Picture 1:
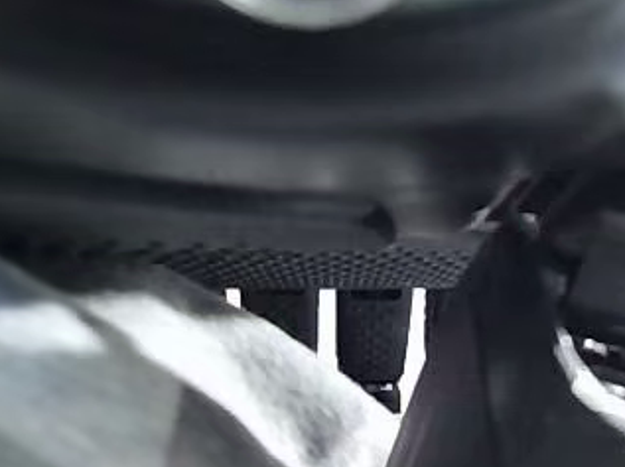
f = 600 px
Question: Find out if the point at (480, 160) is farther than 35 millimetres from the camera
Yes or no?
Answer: yes

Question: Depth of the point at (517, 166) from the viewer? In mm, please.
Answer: 64 millimetres

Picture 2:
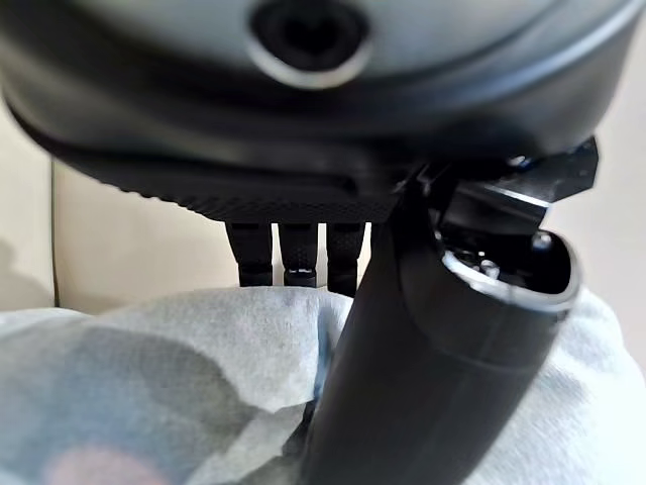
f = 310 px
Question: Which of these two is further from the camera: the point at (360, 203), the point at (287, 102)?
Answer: the point at (360, 203)

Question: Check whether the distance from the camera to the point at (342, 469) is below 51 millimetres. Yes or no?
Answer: no

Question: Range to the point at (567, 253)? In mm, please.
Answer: 62 millimetres

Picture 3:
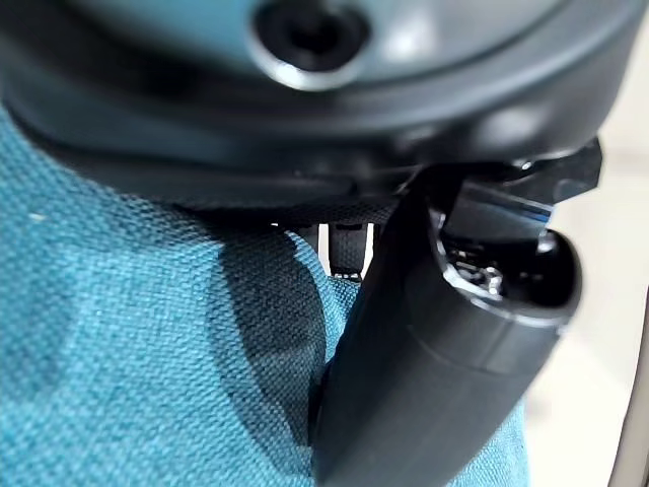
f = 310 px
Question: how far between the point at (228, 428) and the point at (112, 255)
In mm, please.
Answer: 48 millimetres

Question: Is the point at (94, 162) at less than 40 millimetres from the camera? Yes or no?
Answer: no

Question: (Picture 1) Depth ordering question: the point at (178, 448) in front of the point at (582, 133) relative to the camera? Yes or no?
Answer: no

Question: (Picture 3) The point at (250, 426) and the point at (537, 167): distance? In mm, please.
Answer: 86 millimetres

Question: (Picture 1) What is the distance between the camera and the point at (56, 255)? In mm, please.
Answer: 81 millimetres

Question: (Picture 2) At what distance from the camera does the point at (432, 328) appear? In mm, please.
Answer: 65 millimetres

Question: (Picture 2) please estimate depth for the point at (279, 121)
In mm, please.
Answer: 47 millimetres

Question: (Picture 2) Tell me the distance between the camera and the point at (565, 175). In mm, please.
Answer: 62 millimetres

